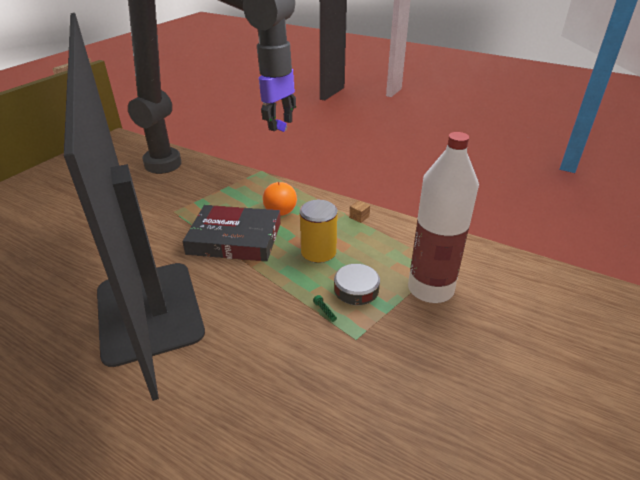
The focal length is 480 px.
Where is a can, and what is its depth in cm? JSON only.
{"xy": [318, 231], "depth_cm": 92.4}
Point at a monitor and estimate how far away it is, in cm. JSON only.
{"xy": [178, 289], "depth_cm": 90.3}
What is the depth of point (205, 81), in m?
4.292
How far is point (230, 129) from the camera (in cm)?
348.3
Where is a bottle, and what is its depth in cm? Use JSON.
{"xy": [443, 222], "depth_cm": 77.8}
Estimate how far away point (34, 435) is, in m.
0.680
